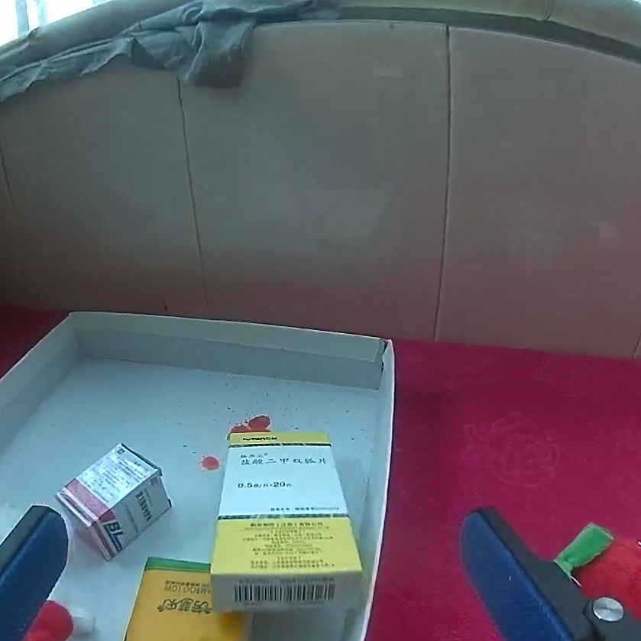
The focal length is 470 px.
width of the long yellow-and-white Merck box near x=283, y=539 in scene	0.055 m
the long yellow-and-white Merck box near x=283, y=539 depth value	0.177 m
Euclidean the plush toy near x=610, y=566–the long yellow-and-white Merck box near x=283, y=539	0.141 m
